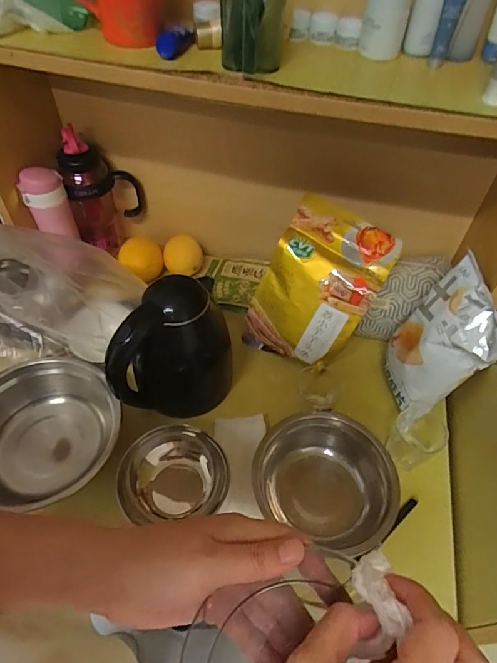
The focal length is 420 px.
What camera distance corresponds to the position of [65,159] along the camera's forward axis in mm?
775

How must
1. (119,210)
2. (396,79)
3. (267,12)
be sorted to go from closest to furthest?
1. (267,12)
2. (396,79)
3. (119,210)

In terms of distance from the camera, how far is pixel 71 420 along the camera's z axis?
689 millimetres

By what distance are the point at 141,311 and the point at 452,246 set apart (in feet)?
1.86

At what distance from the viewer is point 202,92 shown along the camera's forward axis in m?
0.49

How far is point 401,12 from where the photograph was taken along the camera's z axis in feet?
1.66

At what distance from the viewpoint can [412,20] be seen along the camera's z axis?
532 millimetres

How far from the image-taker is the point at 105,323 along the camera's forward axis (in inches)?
24.08

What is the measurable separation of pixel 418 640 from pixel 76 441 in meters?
0.59

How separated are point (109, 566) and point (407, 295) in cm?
62.9

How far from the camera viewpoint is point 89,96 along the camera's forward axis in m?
0.73

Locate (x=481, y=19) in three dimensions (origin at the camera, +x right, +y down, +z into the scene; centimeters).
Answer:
(28.1, -37.6, 51.3)

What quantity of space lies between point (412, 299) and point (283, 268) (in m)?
0.24

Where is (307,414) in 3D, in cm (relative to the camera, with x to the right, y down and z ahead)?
(8.8, 12.4, 63.8)

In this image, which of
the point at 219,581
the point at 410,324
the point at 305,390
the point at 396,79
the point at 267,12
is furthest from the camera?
the point at 305,390

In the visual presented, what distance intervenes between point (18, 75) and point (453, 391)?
78.1 cm

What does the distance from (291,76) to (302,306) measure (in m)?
0.32

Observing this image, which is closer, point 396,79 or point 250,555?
point 250,555

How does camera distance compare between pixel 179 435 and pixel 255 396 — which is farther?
pixel 255 396

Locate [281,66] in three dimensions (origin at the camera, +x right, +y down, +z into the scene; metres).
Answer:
(0.039, -0.314, 0.503)

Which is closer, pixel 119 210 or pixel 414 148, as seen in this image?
pixel 414 148

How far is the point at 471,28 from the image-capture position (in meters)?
0.52

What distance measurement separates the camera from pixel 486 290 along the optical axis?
0.57 metres
